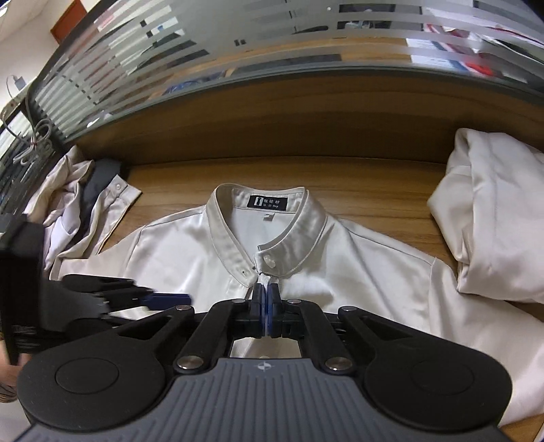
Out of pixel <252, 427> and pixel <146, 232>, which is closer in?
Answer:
Pixel <252, 427>.
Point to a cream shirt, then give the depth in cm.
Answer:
<357, 282>, 22.6 centimetres
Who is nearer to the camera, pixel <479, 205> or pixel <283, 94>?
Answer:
Pixel <479, 205>.
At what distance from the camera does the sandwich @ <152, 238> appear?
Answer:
Sandwich not visible.
